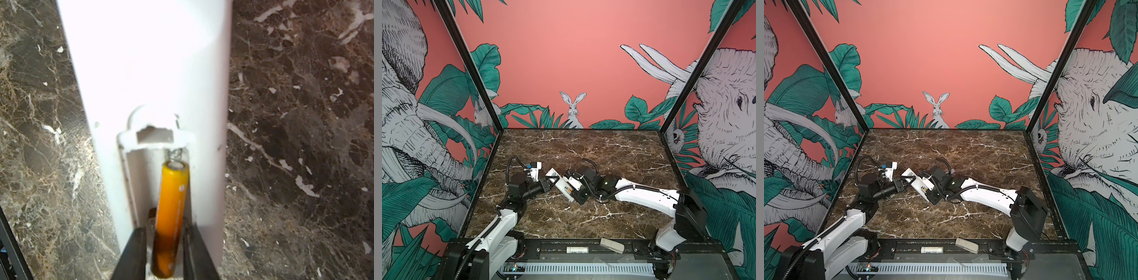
### Estimate the gripper-frame move that brings the fingertips to the remote at x=143, y=33.
Move 0.4 centimeters to the left, 7.5 centimeters up and 0.4 centimeters forward.

### What is the lateral distance, with direction, from the gripper tips to the spring at x=175, y=155?
About 0.5 centimeters to the right.

